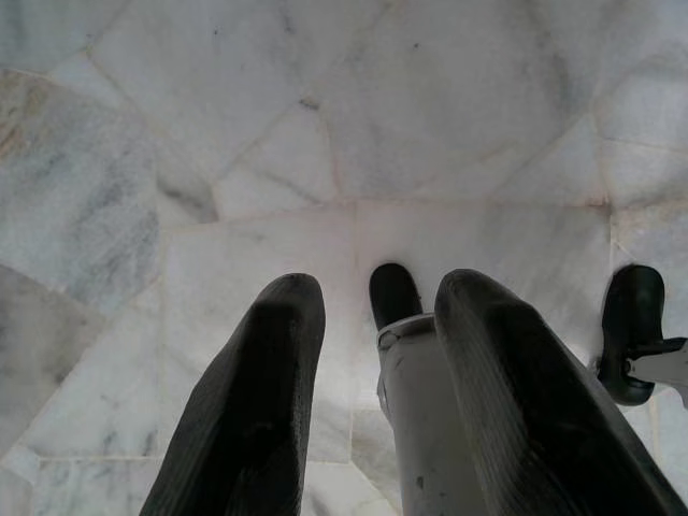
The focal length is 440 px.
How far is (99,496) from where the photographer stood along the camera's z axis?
0.741m

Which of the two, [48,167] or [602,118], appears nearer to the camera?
[602,118]

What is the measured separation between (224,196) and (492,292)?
2.144ft

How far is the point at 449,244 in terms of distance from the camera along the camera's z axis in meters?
0.653

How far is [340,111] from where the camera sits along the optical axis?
26.08 inches

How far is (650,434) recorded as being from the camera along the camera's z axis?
0.622m

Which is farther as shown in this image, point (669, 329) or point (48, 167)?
point (48, 167)

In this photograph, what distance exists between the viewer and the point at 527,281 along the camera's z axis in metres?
0.642

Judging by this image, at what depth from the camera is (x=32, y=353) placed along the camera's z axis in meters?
0.745

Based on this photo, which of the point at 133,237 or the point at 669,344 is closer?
the point at 669,344

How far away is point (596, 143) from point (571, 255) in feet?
0.542

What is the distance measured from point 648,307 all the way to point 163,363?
735 mm

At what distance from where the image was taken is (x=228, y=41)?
681 millimetres

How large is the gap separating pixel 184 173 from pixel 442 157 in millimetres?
404

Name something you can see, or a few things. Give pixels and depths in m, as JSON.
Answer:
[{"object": "white marble floor", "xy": [162, 160], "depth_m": 0.702}]

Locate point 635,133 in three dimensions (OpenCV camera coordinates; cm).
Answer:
(41.5, -17.8, 62.4)

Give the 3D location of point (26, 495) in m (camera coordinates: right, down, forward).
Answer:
(-0.552, 0.409, 0.757)

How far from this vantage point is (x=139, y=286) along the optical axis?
716 millimetres
